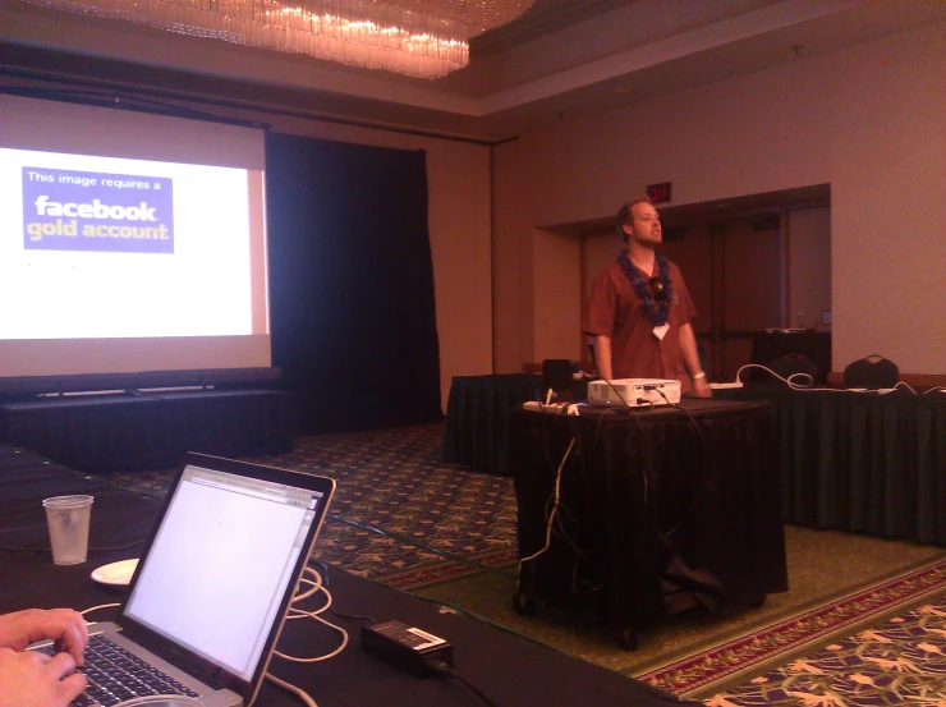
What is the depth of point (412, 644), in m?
0.91
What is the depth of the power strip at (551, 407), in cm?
249.2
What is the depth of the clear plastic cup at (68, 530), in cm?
138.6
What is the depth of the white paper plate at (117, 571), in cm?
125.7
